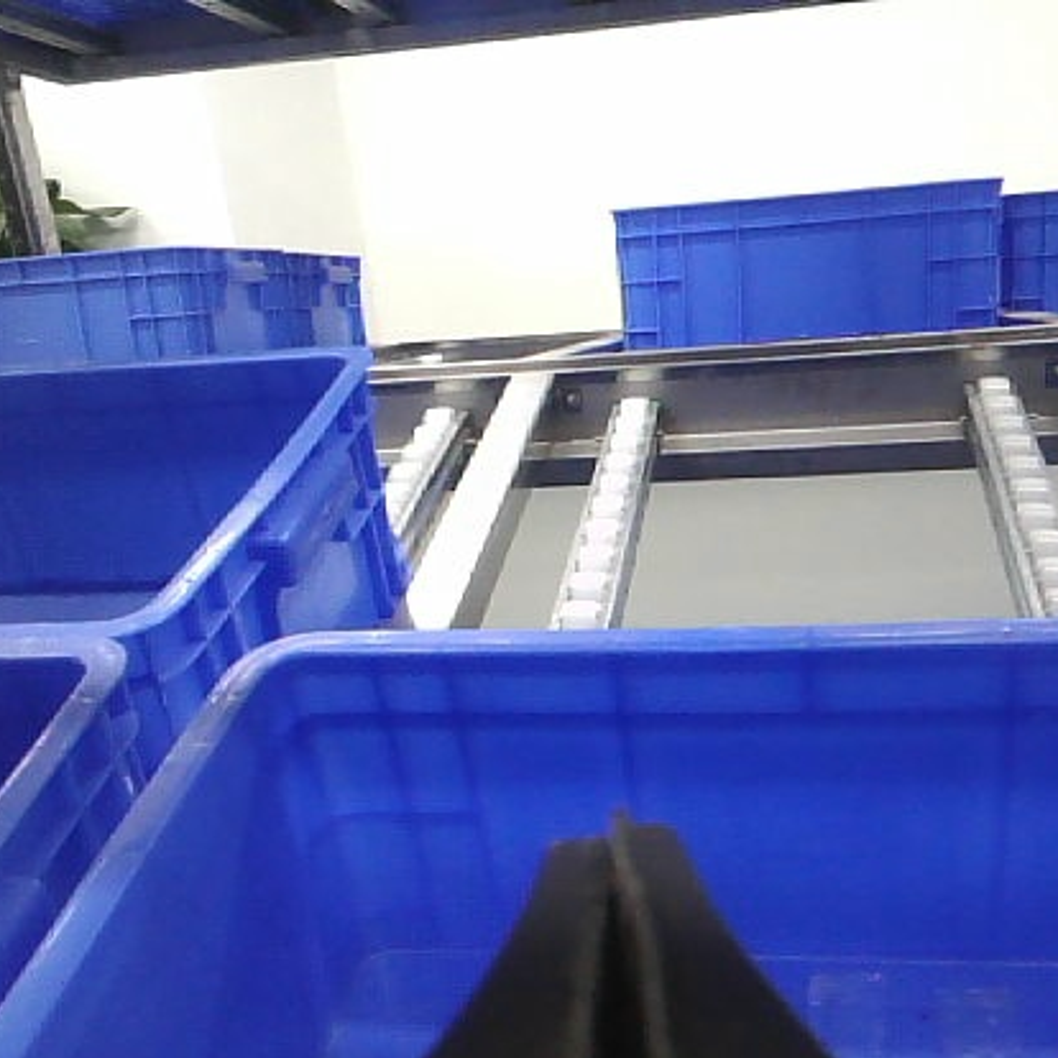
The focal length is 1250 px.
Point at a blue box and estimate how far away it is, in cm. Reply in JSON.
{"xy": [888, 256], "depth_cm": 134.3}
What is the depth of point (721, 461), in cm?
107.8
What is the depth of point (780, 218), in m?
1.342
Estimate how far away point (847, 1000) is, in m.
0.497
